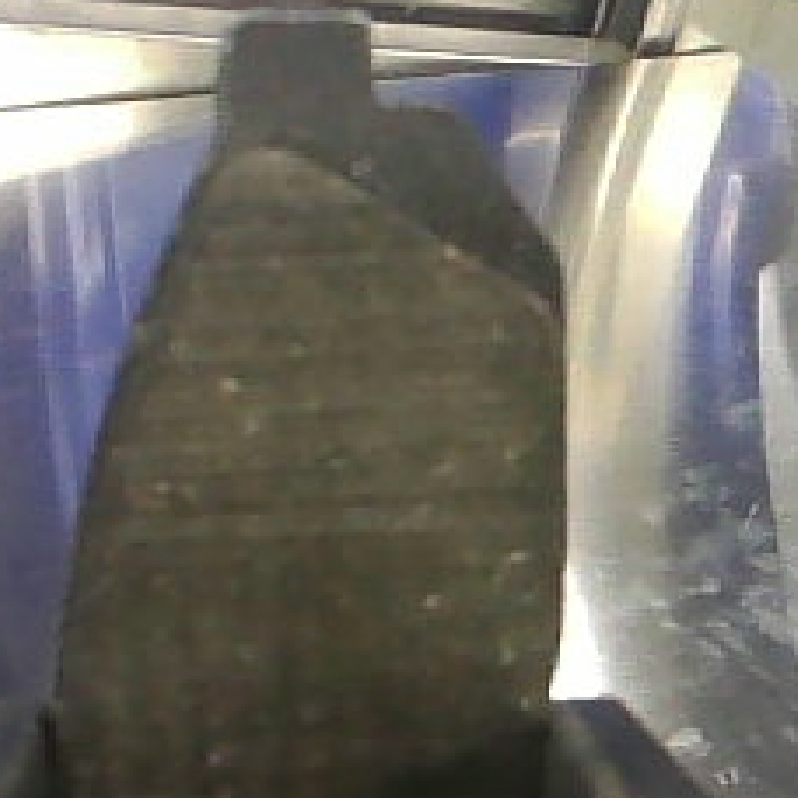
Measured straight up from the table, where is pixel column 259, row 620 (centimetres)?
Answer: 25.0
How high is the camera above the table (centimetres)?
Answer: 32.5
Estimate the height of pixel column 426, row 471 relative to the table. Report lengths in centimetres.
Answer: 25.9
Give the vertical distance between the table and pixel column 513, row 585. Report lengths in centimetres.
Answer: 25.3
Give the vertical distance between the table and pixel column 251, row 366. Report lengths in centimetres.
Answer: 26.3
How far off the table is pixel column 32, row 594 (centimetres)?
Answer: 0.0
